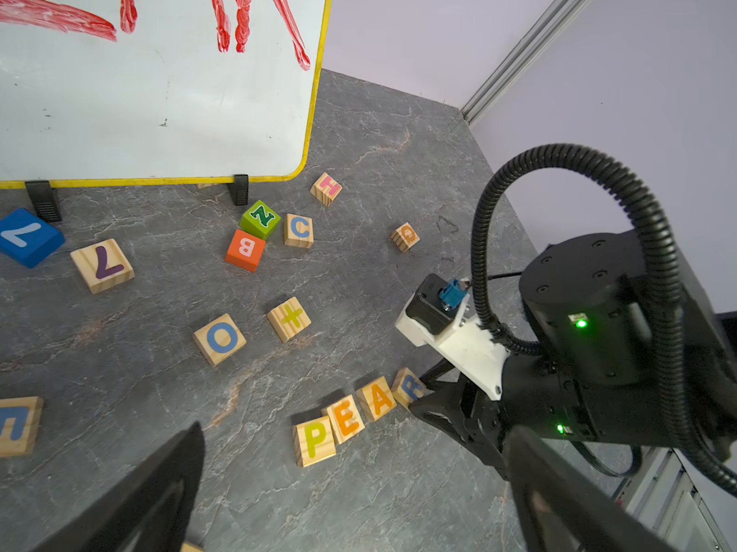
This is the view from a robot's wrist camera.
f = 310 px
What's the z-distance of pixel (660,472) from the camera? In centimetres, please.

54.8 centimetres.

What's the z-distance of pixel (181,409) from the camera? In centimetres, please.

23.0 centimetres.

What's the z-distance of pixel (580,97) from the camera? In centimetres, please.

62.9 centimetres.

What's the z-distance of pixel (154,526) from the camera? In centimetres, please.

7.7 centimetres.

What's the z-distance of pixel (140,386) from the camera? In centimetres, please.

22.2 centimetres.

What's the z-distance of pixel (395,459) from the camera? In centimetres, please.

31.0 centimetres.

